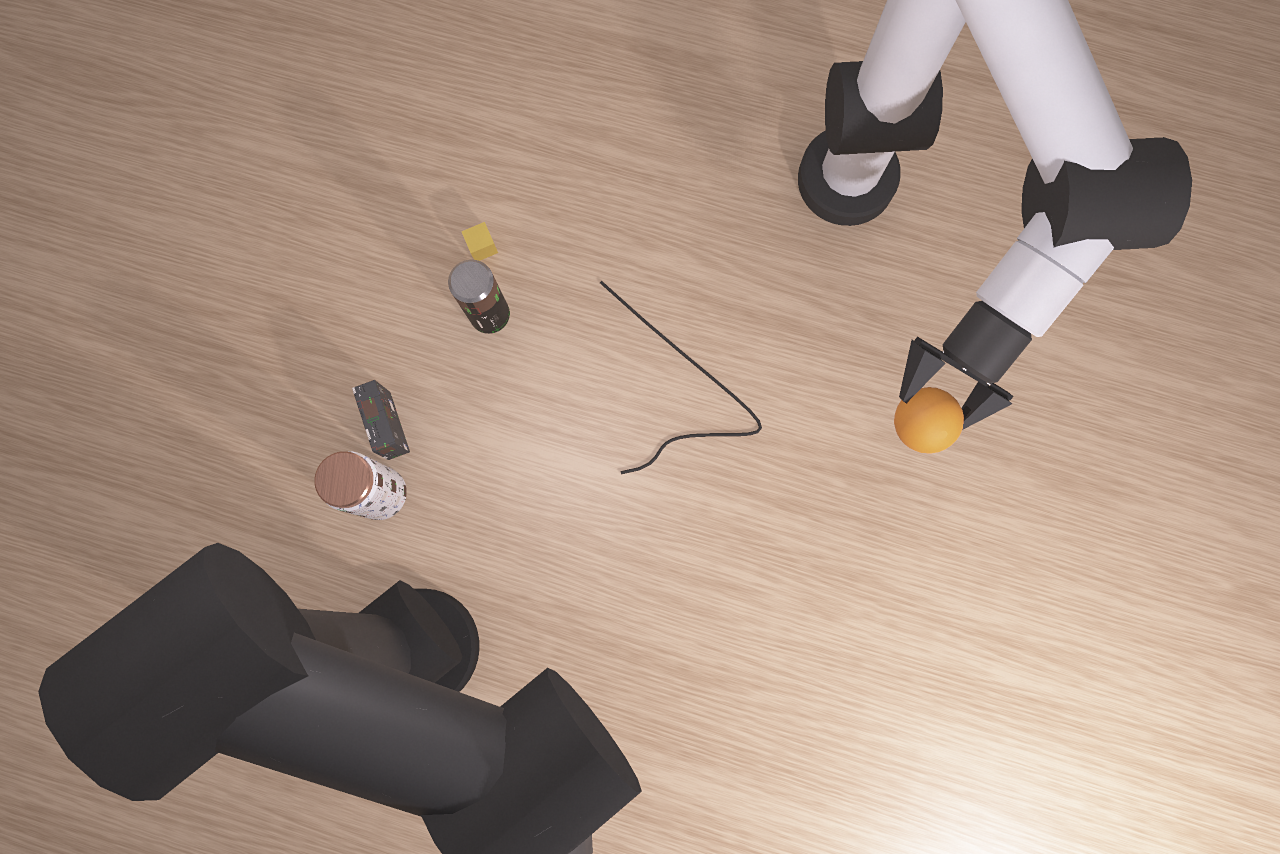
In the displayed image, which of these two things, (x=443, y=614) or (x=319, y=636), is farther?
(x=443, y=614)

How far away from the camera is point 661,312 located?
46.34 inches

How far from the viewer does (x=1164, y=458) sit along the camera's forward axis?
113.5cm

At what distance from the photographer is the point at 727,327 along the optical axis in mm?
1172

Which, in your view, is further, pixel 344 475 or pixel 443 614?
pixel 443 614

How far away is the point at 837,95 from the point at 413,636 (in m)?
0.737

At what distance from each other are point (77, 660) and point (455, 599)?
58.3 centimetres

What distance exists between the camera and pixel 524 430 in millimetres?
1150

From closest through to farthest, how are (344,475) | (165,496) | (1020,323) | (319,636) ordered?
(319,636) → (1020,323) → (344,475) → (165,496)

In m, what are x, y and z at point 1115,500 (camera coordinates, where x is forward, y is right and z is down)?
(1.126, 0.594, 0.092)

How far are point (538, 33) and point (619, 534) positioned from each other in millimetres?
702

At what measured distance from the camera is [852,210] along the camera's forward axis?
1163mm

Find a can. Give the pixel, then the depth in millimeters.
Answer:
(479, 296), 1044 millimeters

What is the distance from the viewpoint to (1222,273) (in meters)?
1.179

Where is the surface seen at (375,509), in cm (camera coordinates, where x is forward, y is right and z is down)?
(105.0, -30.8, 9.6)

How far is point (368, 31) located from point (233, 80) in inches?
7.76

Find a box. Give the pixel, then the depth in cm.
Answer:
(380, 420), 108.4 cm

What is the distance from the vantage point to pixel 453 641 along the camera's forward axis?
98.2 cm

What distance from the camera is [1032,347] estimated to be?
3.816ft
